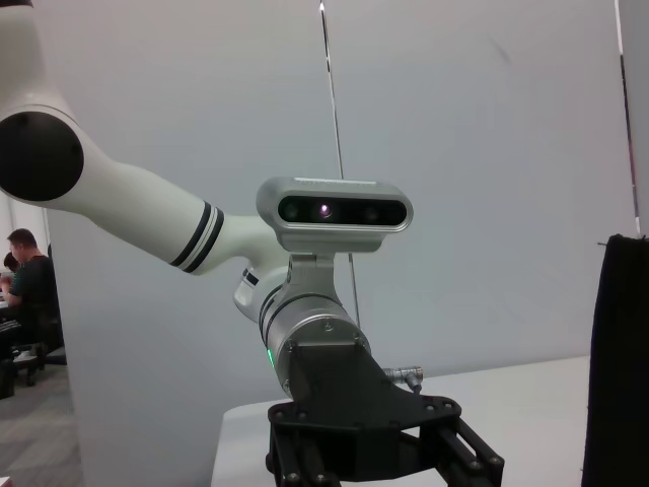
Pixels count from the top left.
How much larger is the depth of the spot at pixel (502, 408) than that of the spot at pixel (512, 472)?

16.2 centimetres

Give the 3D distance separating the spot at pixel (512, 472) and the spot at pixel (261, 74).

56.6 centimetres

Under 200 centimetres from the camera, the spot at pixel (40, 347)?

nope

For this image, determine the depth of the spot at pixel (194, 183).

82.4 centimetres

